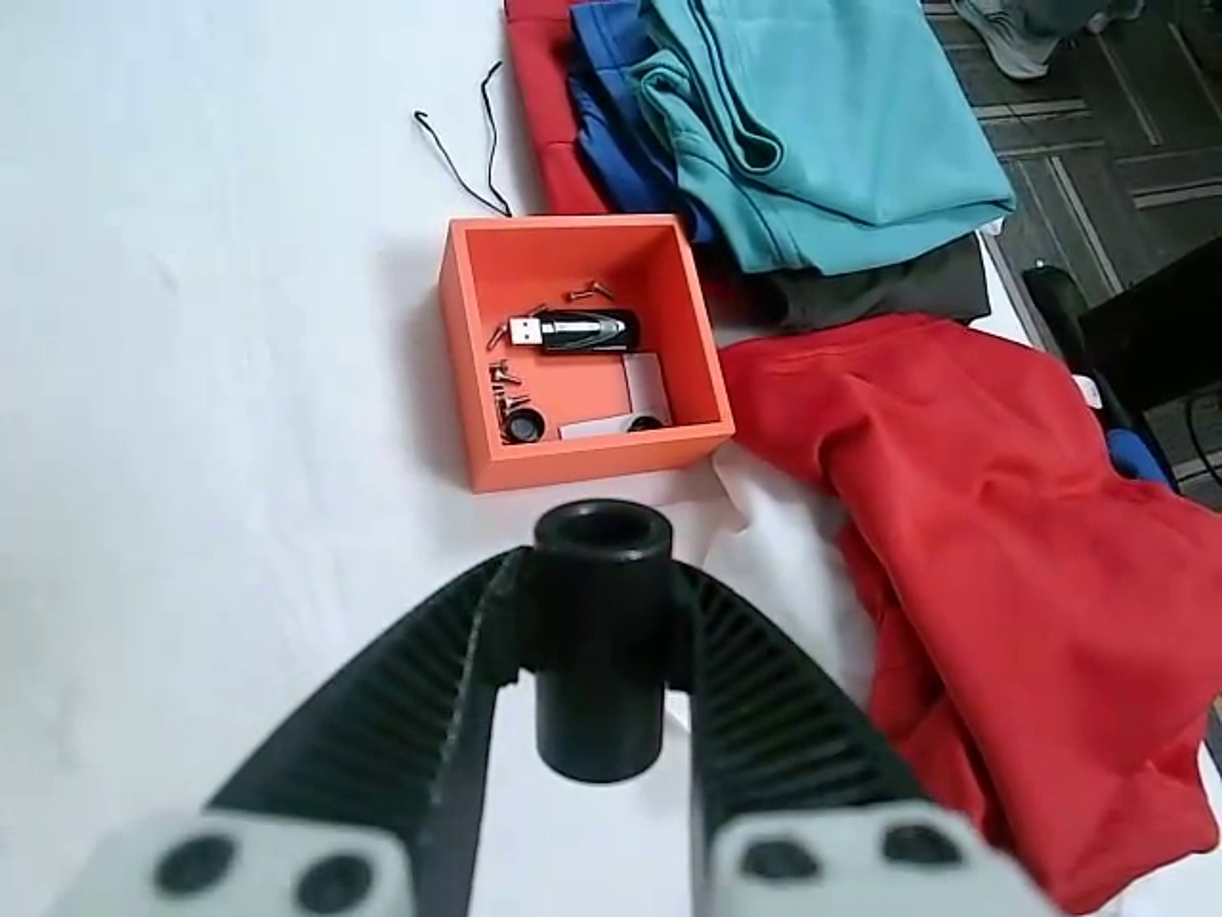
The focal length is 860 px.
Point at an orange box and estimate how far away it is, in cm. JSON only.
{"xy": [516, 266], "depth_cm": 37.2}
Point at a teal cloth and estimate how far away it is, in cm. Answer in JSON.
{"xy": [816, 123], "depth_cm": 38.9}
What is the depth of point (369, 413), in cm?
35.5
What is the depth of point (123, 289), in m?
0.342
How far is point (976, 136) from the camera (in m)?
0.427
